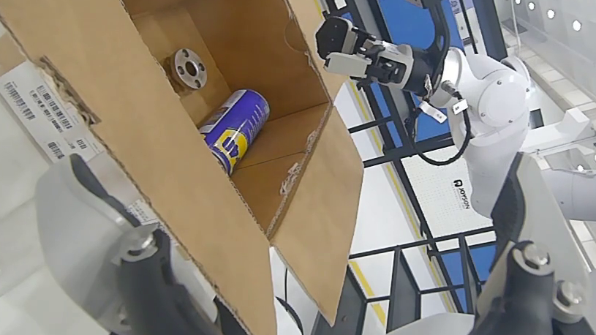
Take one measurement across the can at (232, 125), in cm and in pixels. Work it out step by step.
Real size ≈ 6.0 cm
Endpoints: (213, 113), (253, 140)
Size in pixels = √((253 − 213)² + (140 − 113)²) = 48 px
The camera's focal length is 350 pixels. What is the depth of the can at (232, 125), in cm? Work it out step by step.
Depth = focal length × real size / size in pixels = 350 × 6.0 / 48 = 43.8 cm
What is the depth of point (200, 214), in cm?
19.6
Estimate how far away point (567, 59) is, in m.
5.49
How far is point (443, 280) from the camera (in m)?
3.73
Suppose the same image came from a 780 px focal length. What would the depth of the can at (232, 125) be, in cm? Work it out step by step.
Depth = focal length × real size / size in pixels = 780 × 6.0 / 48 = 97.5 cm
